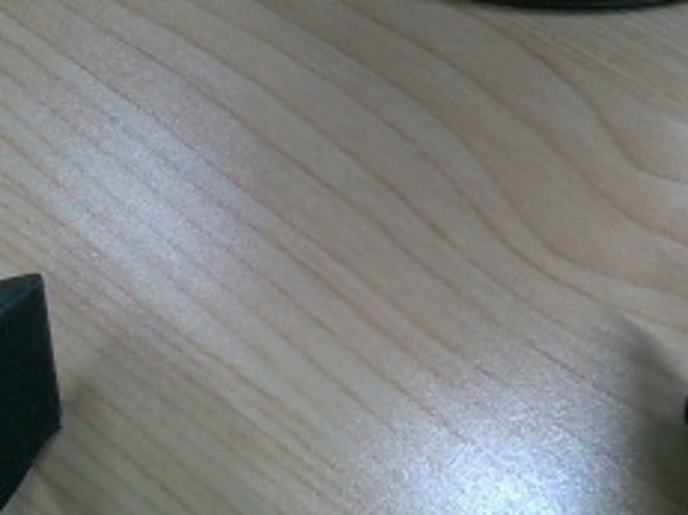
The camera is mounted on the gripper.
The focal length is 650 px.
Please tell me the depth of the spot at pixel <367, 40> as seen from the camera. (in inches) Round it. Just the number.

5

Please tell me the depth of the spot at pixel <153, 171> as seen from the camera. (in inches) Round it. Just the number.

5

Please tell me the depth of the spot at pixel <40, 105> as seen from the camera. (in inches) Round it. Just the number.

5

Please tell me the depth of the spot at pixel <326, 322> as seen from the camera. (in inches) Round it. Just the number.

4

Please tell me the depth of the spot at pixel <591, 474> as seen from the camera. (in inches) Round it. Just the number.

4

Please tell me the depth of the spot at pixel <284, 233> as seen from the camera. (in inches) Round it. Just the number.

5

